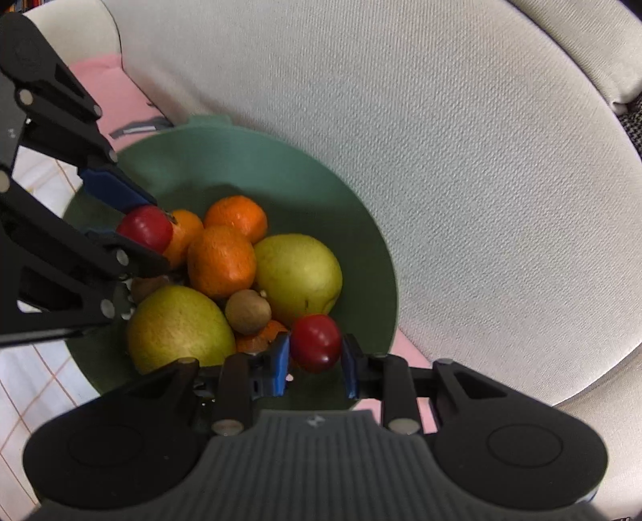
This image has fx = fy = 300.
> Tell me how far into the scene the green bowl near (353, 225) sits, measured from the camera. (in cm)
Approximately 20.5 centimeters.
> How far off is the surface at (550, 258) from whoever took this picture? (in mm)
Approximately 186 millimeters.
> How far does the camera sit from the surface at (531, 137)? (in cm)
Approximately 16.0 centimeters.
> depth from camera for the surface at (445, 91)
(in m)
Approximately 0.171 meters.
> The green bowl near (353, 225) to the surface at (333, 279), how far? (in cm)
Approximately 4.2 centimeters.
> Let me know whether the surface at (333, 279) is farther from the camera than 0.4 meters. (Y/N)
N.
